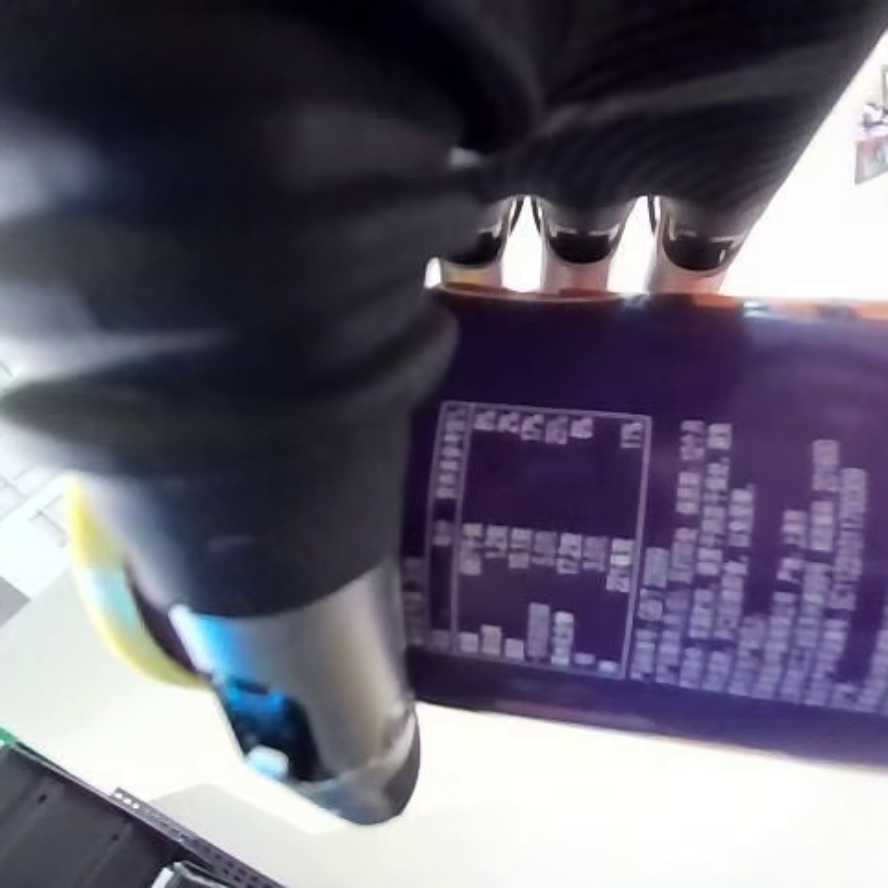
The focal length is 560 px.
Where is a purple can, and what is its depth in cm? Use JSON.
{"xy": [764, 526], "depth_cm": 7.5}
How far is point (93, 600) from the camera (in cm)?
8.7
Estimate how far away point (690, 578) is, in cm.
7.7
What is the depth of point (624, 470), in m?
0.08
